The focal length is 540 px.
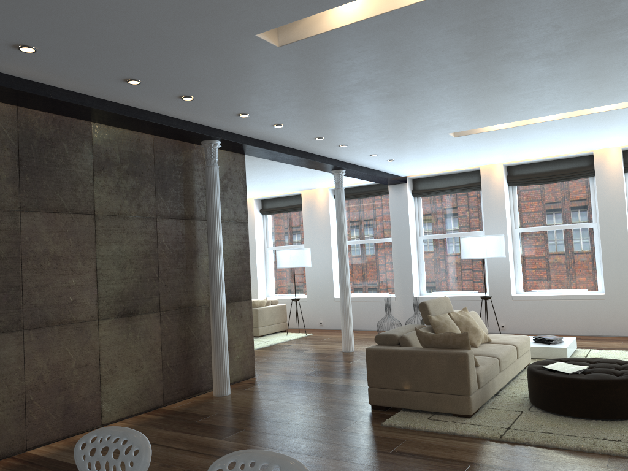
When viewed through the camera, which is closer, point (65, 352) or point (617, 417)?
point (617, 417)

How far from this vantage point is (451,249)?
10.5 metres

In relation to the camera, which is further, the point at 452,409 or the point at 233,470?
the point at 452,409

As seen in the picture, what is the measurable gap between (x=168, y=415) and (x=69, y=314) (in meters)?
1.40

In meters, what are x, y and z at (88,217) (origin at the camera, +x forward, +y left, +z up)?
(5.14, 2.14, 0.17)

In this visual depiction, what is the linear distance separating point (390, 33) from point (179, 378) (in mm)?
4190

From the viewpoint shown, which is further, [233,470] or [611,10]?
[611,10]

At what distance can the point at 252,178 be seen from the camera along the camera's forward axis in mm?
9760

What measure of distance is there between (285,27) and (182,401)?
13.4ft

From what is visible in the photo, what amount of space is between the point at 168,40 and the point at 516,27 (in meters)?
2.41

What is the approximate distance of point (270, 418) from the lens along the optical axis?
201 inches

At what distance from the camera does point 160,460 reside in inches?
163

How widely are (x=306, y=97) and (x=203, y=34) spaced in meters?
1.66

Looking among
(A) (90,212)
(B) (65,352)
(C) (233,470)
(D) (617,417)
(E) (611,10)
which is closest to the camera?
(C) (233,470)

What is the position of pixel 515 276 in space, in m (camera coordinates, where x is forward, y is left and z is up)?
(9.83, -3.64, -0.75)

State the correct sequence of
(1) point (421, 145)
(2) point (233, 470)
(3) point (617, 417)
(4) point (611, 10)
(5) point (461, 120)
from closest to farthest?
1. (2) point (233, 470)
2. (4) point (611, 10)
3. (3) point (617, 417)
4. (5) point (461, 120)
5. (1) point (421, 145)

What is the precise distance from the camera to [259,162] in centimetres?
828

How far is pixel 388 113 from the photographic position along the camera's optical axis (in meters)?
5.85

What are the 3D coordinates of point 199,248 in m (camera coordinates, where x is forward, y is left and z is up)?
(6.35, 1.34, -0.15)

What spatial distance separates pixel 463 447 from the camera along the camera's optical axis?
4.06 metres

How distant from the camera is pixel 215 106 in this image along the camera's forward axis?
5270 millimetres

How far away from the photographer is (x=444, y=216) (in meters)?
10.6

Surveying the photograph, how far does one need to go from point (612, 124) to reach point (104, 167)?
613 centimetres
